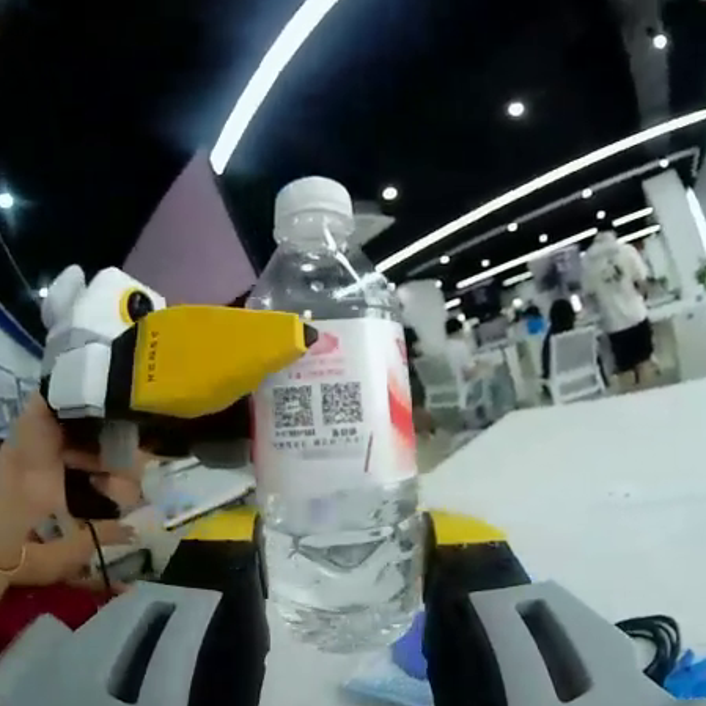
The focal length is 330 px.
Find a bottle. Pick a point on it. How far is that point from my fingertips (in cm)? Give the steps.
Where the fingertips would meet: at (371, 502), depth ≈ 12.8 cm
Bottle: at (334, 452), depth ≈ 8.5 cm
Ahead = object depth − fingertip depth = 8.5 − 12.8 = -4.3 cm
Right of the fingertips ≈ -1.4 cm
Down from the fingertips ≈ -3.3 cm
Total distance = √(ahead² + right² + down²) = √((-4.3)² + (-1.4)² + (-3.3)²) = 5.6 cm
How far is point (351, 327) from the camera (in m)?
0.09
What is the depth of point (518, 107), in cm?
170.6
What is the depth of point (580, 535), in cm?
32.6
